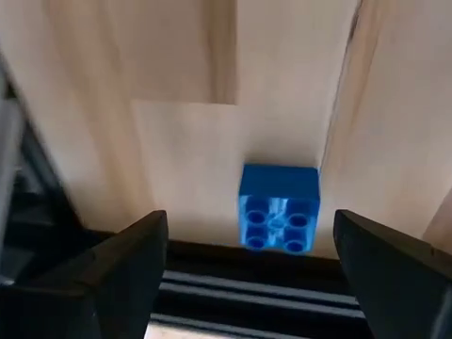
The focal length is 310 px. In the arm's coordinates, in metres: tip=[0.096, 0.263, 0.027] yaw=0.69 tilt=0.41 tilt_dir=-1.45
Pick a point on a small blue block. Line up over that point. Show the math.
Small blue block: at (279, 193)
Going straight down, the gripper lands at: (261, 196)
Gap right in the image ≈ 0.007 m
Gap up in the image ≈ 0.001 m
Image right, in the arm's axes = (cos(yaw), sin(yaw)) = (cos(0.69), sin(0.69)) = (0.771, 0.637)
Image up, in the arm's axes = (-sin(yaw), cos(yaw)) = (-0.637, 0.771)
Move = gap right × image right + gap up × image up = 0.007 × (0.771, 0.637) + 0.001 × (-0.637, 0.771) = (0.005, 0.005) m
Target = tip + move = (0.096, 0.263) + (0.005, 0.005) = (0.101, 0.268) m
Distance to move = √(0.005² + 0.005²) = 0.007 m
Already lined up (within 0.02 m)? 0.007 < 0.02, so yes
